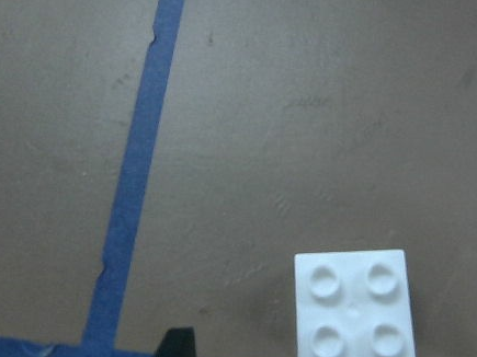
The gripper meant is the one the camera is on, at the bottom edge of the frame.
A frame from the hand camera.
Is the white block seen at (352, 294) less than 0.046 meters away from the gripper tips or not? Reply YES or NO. YES.
